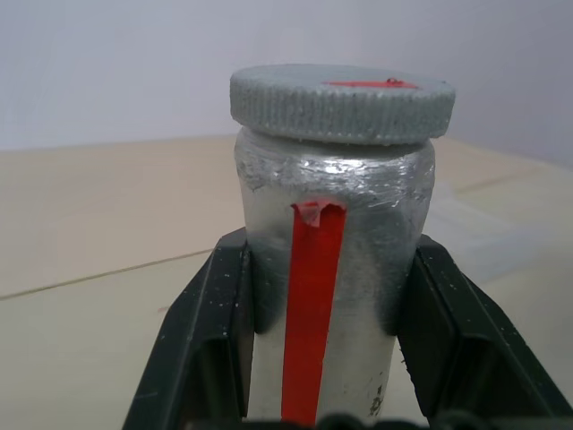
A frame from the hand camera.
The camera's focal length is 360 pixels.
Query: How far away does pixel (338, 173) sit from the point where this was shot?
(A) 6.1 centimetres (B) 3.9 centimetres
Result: A
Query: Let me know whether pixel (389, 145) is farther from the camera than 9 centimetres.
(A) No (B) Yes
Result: A
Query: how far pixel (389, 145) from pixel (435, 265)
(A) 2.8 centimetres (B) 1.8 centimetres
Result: A
